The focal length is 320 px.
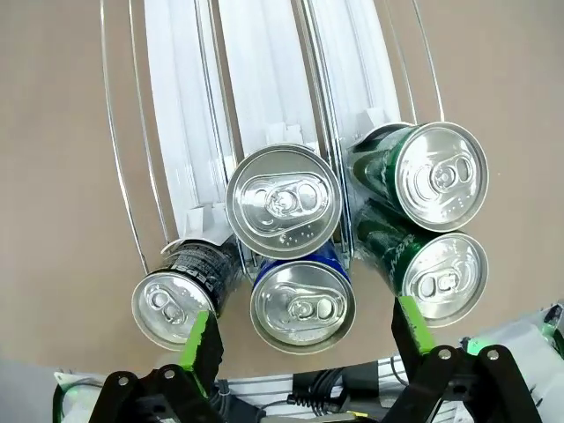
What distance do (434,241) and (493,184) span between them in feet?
0.66

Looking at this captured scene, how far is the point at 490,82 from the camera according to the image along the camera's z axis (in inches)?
9.94

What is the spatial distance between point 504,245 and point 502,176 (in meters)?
0.07

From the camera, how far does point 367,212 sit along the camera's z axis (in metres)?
0.24

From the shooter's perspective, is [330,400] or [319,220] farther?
[330,400]

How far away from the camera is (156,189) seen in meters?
0.28

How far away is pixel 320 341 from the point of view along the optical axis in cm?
15.3

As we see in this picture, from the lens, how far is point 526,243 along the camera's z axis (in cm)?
28.3

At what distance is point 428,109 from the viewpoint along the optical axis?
0.855 feet

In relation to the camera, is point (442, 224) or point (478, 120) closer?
point (442, 224)

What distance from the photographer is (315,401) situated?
1.486ft

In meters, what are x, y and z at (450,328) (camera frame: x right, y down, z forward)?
(0.187, 0.125, 0.303)

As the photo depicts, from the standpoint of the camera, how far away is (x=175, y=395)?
89mm

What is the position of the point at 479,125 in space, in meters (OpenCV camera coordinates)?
(0.194, -0.087, 0.262)

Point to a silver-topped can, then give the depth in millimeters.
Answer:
[284,201], 137 millimeters

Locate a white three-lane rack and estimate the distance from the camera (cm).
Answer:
[265,79], 25.6 cm

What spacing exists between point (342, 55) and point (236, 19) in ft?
0.33

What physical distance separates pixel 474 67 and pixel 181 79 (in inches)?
11.03

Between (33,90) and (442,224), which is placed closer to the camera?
(442,224)
